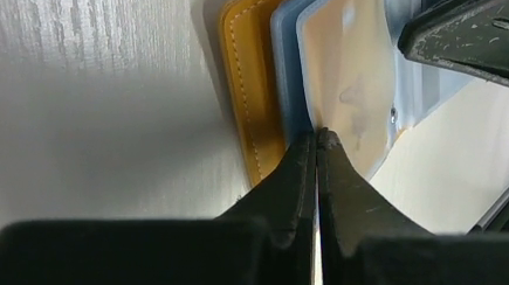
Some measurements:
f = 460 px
Which vertical line of a 3x3 composition grid lies closer to the cream credit card at [345, 67]: right or left? -> right
After a top-bottom mirror of this image, would the cream credit card at [345, 67] sit in the left or right half? -> right
